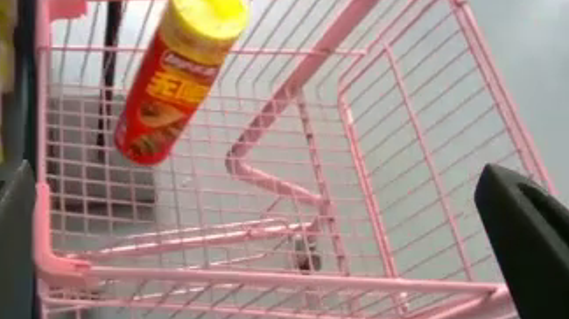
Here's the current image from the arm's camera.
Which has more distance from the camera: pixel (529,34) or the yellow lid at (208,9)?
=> Pixel (529,34).
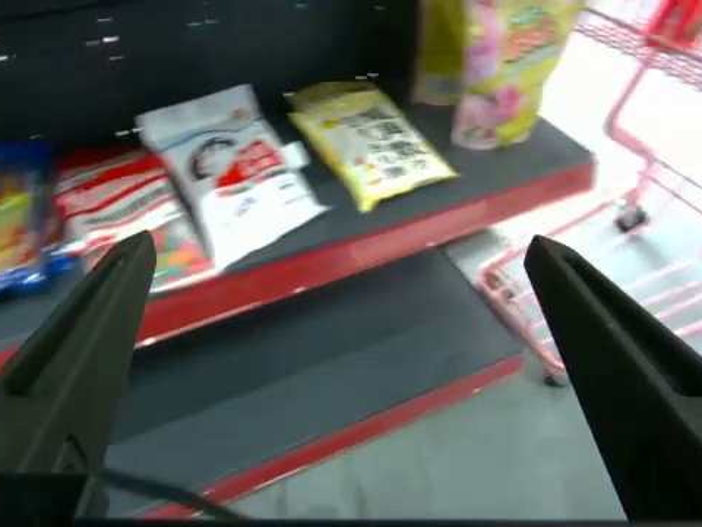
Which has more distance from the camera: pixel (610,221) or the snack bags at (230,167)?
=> Pixel (610,221).
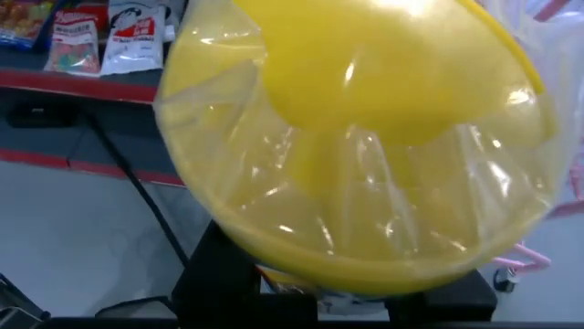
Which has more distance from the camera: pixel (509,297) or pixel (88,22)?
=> Pixel (509,297).
